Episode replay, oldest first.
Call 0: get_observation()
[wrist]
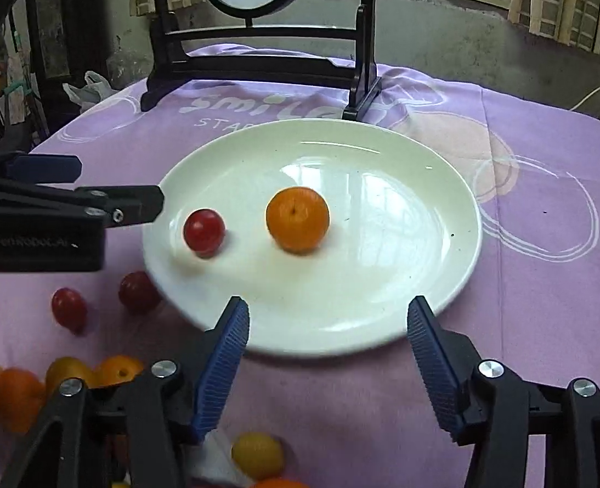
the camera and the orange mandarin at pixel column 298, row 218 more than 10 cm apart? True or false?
True
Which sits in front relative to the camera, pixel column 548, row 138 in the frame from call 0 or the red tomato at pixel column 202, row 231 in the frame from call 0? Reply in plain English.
The red tomato at pixel column 202, row 231 in the frame from call 0 is nearer.
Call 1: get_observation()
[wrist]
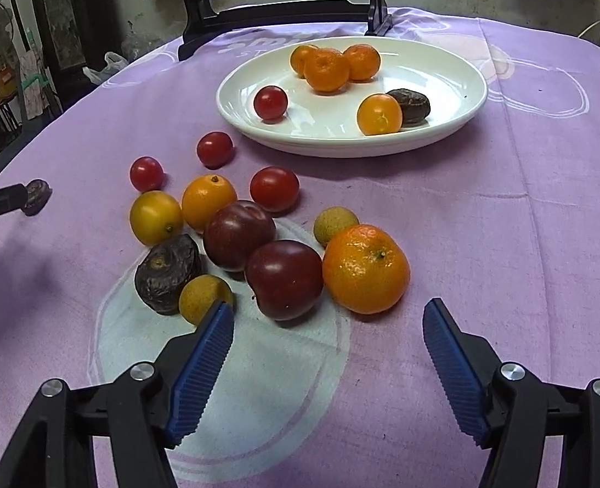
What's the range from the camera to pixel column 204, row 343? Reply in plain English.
Its depth is about 9.6 cm.
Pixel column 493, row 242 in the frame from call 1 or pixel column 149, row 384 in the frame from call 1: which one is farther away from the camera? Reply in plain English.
Pixel column 493, row 242 in the frame from call 1 sits farther back.
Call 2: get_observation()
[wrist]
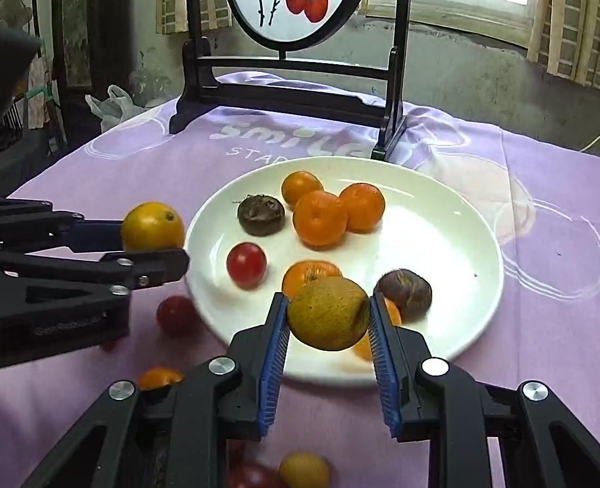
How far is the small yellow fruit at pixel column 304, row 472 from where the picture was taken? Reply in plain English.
It's about 14.4 cm away.
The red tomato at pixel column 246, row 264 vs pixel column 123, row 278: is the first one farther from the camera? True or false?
True
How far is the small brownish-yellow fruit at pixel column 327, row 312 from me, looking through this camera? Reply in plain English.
About 10.8 cm from the camera.
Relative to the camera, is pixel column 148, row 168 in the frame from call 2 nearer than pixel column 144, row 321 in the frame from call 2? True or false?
False
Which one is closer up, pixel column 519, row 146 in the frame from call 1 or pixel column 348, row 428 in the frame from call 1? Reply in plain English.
Closer: pixel column 348, row 428 in the frame from call 1
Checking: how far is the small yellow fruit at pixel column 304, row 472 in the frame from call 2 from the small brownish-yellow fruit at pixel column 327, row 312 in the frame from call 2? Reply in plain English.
Roughly 10.2 cm in a straight line.
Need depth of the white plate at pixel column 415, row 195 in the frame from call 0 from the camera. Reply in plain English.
27.6 cm or so.
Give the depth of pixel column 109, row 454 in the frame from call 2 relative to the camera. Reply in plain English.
Its depth is about 4.9 cm.
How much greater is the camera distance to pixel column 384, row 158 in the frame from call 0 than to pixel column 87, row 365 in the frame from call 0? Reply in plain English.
Depth difference is 11.6 cm.
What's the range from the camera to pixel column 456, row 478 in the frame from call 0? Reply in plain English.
The depth is 13.3 cm.
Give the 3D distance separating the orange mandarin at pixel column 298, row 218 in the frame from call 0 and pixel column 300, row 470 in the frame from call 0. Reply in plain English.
I get 15.7 cm.
